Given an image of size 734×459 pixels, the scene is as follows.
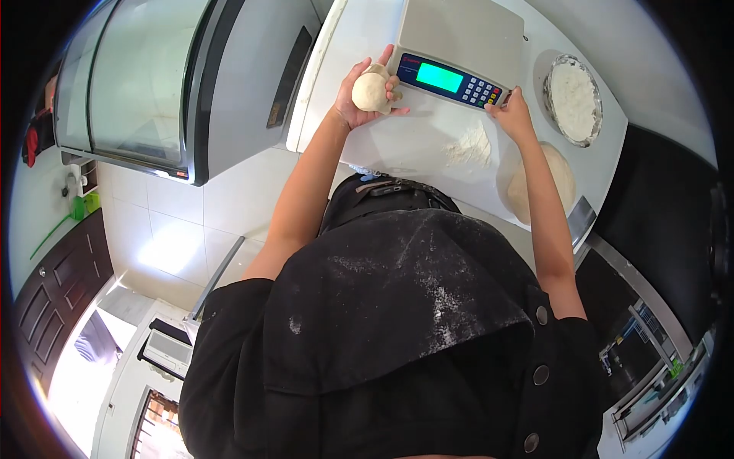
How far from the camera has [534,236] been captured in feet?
0.993

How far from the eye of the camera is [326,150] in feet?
1.052

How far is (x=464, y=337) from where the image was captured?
87 mm

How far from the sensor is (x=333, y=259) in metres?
0.152

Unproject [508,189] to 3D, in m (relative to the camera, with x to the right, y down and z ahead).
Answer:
(0.306, -0.118, 0.441)

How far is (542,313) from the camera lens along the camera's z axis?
130mm

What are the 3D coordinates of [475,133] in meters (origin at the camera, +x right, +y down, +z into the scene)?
(0.205, -0.212, 0.384)

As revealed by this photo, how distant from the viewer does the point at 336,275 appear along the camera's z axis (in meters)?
0.145

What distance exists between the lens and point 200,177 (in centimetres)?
45.7

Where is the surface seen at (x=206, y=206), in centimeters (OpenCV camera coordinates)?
(-107.4, -24.2, 126.5)

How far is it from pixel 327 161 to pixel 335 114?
0.081 metres

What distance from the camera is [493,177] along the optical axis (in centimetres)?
43.3

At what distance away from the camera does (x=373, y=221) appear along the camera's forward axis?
16.8cm
